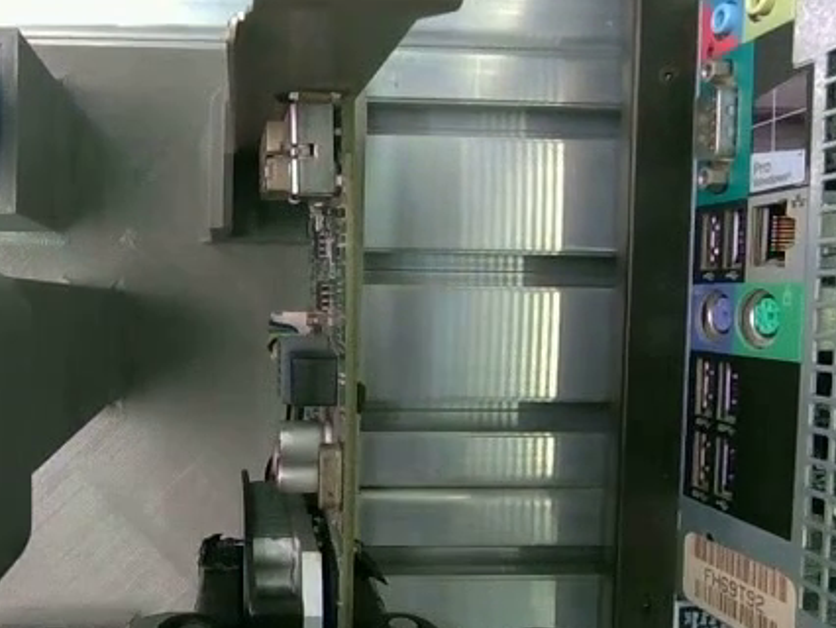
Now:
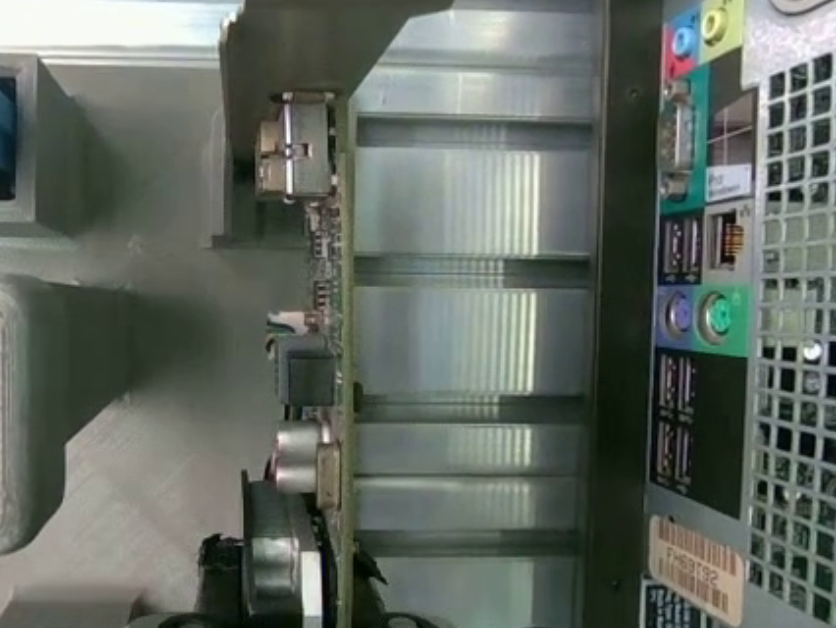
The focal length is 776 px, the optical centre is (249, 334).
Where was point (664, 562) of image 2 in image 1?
[701, 583]
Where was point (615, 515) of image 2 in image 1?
[645, 531]
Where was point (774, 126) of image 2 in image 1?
[832, 107]
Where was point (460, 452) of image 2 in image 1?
[476, 462]
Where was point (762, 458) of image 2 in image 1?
[818, 473]
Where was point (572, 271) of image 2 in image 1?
[599, 269]
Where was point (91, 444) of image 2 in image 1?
[81, 454]
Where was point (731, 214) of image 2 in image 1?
[779, 206]
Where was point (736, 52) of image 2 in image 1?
[787, 27]
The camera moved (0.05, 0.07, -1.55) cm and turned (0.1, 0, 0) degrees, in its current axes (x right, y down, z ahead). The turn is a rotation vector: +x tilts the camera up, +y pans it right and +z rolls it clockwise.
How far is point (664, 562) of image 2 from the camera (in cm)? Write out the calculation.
Same point in image 1: (701, 583)
Lens distortion: small
Without the rotation = (701, 583) rotated by (-0.1, 0, 0) degrees = (701, 584)
Disparity in x = 701 - 664 = 37 px
Pixels from centre = 701 - 249 = 452 px
Depth = (focal length * move right - pixels from centre * move ahead) / disparity = (776 * 0.05 - 452 * (-1.55)) / 37 = (38.8 - (-700.6)) / 37 = 739.4 / 37 = 20.0 cm
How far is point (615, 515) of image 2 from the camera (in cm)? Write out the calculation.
Same point in image 1: (645, 531)
Lens distortion: small
Without the rotation = (645, 531) rotated by (-0.1, 0, 0) degrees = (645, 532)
Disparity in x = 645 - 615 = 30 px
Pixels from centre = 645 - 249 = 396 px
Depth = (focal length * move right - pixels from centre * move ahead) / disparity = (776 * 0.05 - 396 * (-1.55)) / 30 = (38.8 - (-613.8)) / 30 = 652.6 / 30 = 21.8 cm
